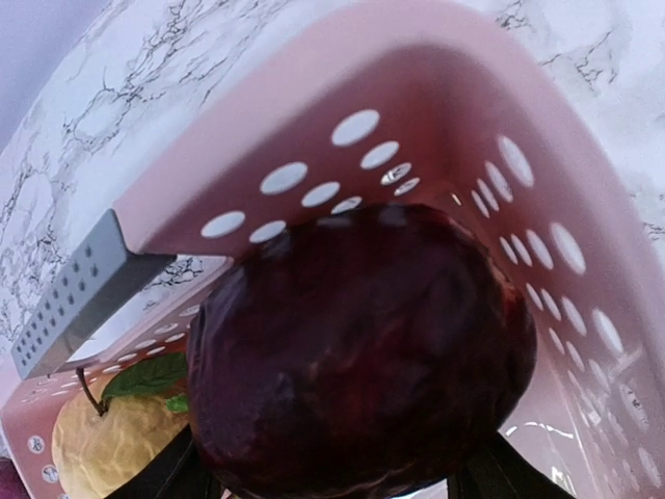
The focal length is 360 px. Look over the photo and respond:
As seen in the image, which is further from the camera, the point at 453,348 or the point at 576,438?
the point at 576,438

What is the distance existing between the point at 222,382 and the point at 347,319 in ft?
0.092

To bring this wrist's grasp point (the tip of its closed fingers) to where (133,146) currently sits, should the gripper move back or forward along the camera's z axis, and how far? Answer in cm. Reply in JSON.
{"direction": "forward", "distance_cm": 7.7}

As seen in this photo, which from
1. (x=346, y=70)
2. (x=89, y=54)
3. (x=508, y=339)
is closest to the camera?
(x=346, y=70)

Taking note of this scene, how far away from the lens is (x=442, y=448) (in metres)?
0.062

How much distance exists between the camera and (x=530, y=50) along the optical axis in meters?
0.103

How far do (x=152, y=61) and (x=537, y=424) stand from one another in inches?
9.86

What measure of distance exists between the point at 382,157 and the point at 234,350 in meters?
0.049

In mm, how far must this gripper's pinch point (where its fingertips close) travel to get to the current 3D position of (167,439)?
56

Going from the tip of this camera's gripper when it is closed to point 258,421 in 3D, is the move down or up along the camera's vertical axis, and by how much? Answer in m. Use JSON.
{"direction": "up", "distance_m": 0.020}

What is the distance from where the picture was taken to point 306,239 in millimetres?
73

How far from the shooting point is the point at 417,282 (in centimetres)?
6.2

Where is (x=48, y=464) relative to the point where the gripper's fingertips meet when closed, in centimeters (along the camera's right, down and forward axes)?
(-12.6, 4.6, 1.4)

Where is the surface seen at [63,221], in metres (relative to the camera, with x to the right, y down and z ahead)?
(-0.177, -0.017, 0.199)

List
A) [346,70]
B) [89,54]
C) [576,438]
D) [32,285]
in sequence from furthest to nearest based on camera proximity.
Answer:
[32,285] > [89,54] > [576,438] > [346,70]

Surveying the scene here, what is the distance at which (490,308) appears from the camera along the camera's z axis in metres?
0.063

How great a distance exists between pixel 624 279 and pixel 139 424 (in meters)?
0.132

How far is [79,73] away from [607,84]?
310 mm

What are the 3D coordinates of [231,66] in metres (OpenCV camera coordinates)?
(-0.043, -0.083, 0.148)

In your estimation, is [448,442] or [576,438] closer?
[448,442]

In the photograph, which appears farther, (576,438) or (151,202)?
(576,438)

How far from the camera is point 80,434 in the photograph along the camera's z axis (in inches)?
3.77

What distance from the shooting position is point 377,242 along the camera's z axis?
0.066 metres

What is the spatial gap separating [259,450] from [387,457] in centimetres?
2.4

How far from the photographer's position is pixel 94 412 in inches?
4.01

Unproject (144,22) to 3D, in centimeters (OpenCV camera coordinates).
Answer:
(-11.1, -13.9, 17.3)

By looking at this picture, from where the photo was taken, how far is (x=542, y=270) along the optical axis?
0.216 ft
